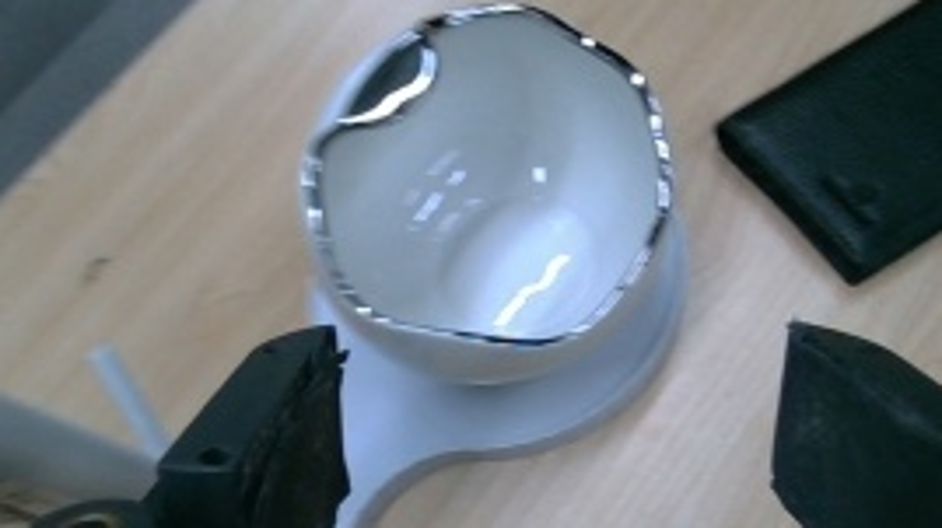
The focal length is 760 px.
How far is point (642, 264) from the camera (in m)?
0.253
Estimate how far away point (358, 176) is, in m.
0.264
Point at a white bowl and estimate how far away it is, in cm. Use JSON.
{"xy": [488, 169], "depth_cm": 33.2}
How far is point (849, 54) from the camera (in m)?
0.330
